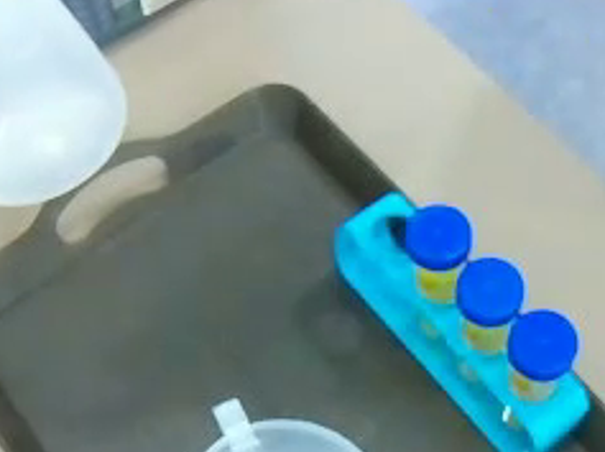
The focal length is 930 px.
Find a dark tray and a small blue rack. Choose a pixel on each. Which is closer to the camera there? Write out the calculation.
Dark tray: pixel (95, 348), depth ~ 55.7 cm
Small blue rack: pixel (527, 430), depth ~ 48.1 cm
Depths: 48.1 < 55.7
Closer: small blue rack
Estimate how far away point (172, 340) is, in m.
0.56
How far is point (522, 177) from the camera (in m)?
0.61
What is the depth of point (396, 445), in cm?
53.3
